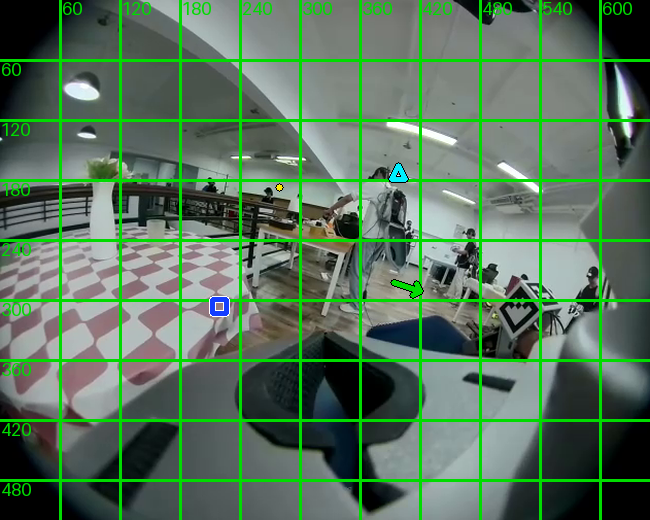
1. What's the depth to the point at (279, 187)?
About 5.60 m.
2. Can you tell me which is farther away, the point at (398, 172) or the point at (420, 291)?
The point at (398, 172).
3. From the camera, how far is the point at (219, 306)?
About 0.29 m.
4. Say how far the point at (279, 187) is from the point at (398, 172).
About 4.52 m.
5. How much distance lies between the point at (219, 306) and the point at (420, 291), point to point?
About 3.84 m.
